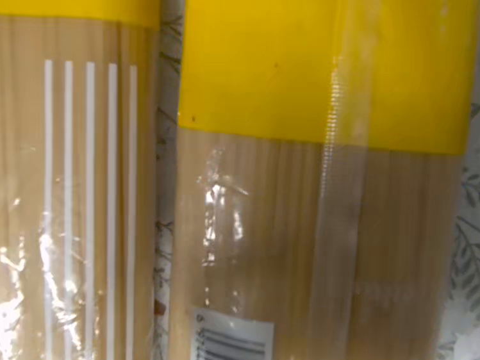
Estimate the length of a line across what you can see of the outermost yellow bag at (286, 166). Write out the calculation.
Physical span ~ 7.7 cm
Edge pixels: (176, 161), (460, 174)
Apparent span = sqrt((460 - 176)**2 + (174 - 161)**2) = 284 px
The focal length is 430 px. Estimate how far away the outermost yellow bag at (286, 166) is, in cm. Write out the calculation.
Depth = focal length * physical span / apparent span = 430 * 7.7 / 284 = 11.7 cm
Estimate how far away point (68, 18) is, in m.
0.114
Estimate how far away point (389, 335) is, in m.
0.117
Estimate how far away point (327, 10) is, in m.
0.106
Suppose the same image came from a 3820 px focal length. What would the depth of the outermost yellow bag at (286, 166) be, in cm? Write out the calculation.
Depth = focal length * physical span / apparent span = 3820 * 7.7 / 284 = 103.6 cm
